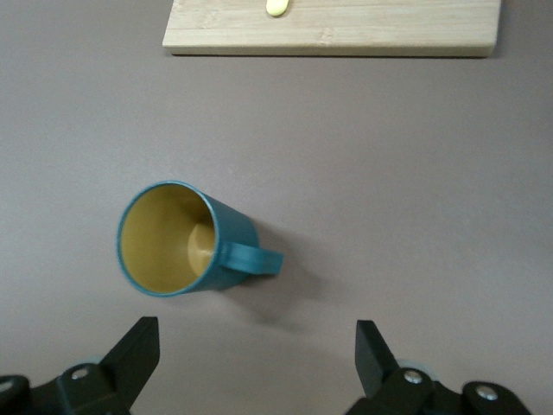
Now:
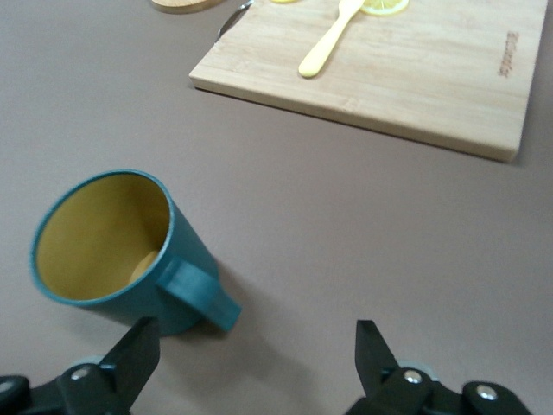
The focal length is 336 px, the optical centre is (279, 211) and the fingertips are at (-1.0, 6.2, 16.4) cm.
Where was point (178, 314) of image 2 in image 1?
[239, 274]
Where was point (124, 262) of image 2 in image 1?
[179, 241]
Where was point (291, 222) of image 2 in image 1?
[302, 168]
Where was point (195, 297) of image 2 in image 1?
[250, 267]
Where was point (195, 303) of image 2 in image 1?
[251, 270]
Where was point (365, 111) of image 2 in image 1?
[342, 39]
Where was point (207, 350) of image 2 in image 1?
[266, 288]
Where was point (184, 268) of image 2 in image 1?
[235, 248]
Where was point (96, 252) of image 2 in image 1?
[158, 244]
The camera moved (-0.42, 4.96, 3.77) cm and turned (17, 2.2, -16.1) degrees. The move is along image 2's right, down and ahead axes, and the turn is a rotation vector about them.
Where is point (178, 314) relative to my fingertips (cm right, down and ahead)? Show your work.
In image 1: (239, 274)
Lens distortion: small
Corrected for the turn = (239, 274) rotated by (-17, -2.2, 16.1) degrees = (188, 368)
Parallax in y = 368 − 314 = 54 px
Pixels from centre = 368 − 211 = 157 px
Depth = (focal length × move down − pixels from centre × move ahead) / parallax = (336 × 4.96 − 157 × 3.77) / 54 = (1666.56 − 591.89) / 54 = 1074.67 / 54 = 19.9 cm
Right of the camera = (x − centre x) × depth / focal length = (178 − 279) × 19.9 / 336 = -6.0 cm
Down from the camera = (y − centre y) × depth / focal length = (314 − 211) × 19.9 / 336 = 6.1 cm
From the fingertips = (right, down, depth) − fingertips = (-6.0, 6.1, 19.9) − (-1.0, 6.2, 16.4) = (-5.0, -0.1, 3.5) cm
Between the fingers? no
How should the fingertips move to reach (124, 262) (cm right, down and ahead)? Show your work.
In image 1: (179, 241)
Lens distortion: small
Corrected for the turn = (179, 241) rotated by (-17, -2.2, 16.1) degrees = (139, 313)
Parallax in y = 313 − 262 = 51 px
Pixels from centre = 313 − 211 = 102 px
Depth = (focal length × move down − pixels from centre × move ahead) / parallax = (336 × 4.96 − 102 × 3.77) / 51 = (1666.56 − 384.54) / 51 = 1282.02 / 51 = 25.1 cm
Right of the camera = (x − centre x) × depth / focal length = (124 − 279) × 25.1 / 336 = -11.6 cm
Down from the camera = (y − centre y) × depth / focal length = (262 − 211) × 25.1 / 336 = 3.8 cm
From the fingertips = (right, down, depth) − fingertips = (-11.6, 3.8, 25.1) − (-1.0, 6.2, 16.4) = (-10.6, -2.4, 8.7) cm
Between the fingers? no
